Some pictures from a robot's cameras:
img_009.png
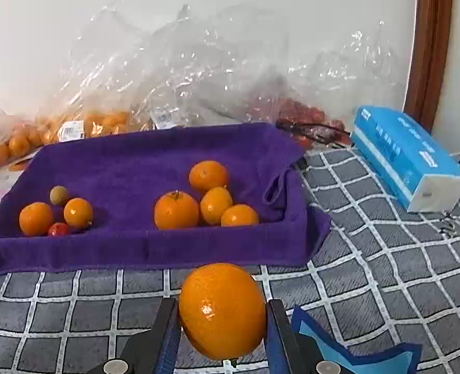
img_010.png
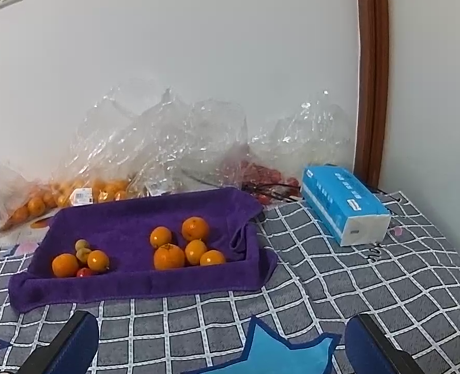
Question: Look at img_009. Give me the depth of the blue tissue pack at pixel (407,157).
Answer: 309 millimetres

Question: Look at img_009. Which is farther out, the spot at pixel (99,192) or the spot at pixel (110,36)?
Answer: the spot at pixel (110,36)

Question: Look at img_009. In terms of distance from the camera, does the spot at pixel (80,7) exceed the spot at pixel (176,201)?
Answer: yep

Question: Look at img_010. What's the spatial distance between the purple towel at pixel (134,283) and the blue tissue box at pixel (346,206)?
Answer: 311 millimetres

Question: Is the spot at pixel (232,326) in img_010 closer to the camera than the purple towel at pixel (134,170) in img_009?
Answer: yep

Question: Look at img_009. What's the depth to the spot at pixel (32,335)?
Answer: 206 millimetres

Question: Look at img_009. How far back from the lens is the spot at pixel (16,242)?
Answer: 251 millimetres

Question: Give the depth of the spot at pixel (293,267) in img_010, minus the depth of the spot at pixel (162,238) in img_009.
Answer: 159 millimetres

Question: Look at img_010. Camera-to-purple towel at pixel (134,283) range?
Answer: 373 millimetres

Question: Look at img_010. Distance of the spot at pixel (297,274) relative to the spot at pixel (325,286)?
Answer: 40 millimetres

